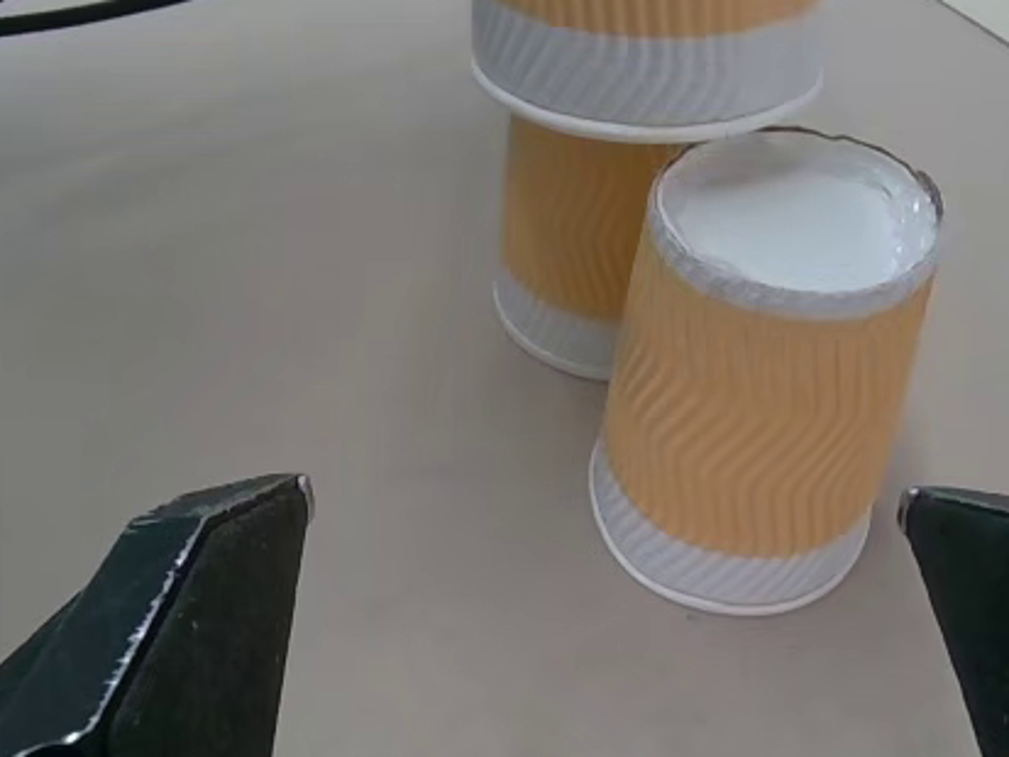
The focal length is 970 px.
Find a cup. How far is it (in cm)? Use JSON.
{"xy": [785, 260], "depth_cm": 16.4}
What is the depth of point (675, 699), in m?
0.20
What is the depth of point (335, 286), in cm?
28.1
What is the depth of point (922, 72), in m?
0.36
